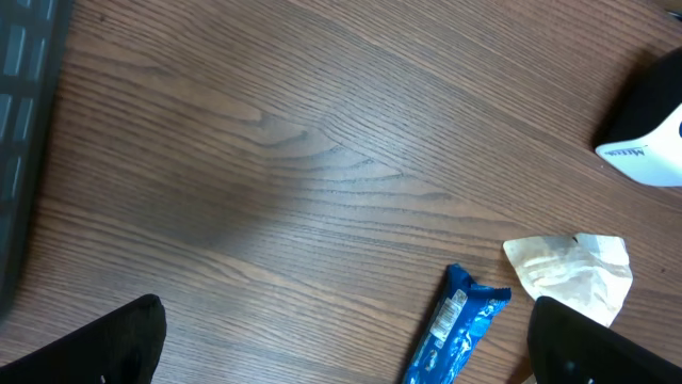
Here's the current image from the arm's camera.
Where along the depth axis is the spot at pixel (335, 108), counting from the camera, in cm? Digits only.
29.4
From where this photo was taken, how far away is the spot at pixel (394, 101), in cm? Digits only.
30.4
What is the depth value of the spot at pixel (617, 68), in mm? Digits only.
347
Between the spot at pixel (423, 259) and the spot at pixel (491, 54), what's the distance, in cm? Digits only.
20.0
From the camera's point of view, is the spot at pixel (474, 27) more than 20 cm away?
Yep
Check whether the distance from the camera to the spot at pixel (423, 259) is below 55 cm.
Yep
